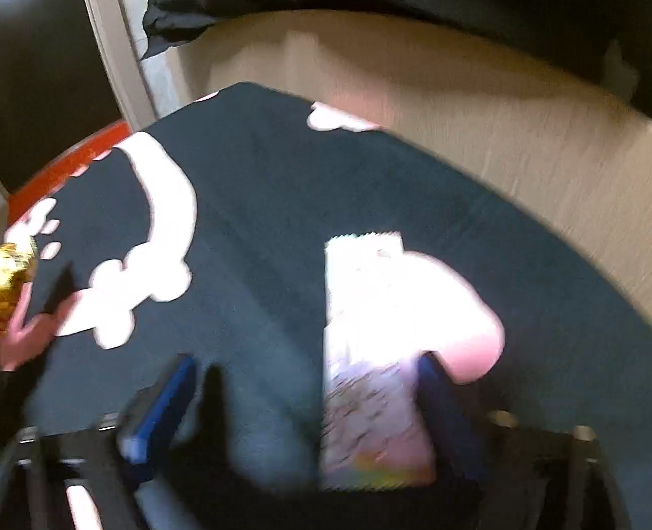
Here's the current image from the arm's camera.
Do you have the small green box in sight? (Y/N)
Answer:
N.
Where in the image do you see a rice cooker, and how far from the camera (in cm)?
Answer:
I can't tell, because I don't see any rice cooker.
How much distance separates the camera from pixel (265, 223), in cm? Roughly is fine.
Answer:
18 cm.
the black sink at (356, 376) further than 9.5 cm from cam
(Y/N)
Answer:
I can't answer that: there isn't a black sink in the photo.
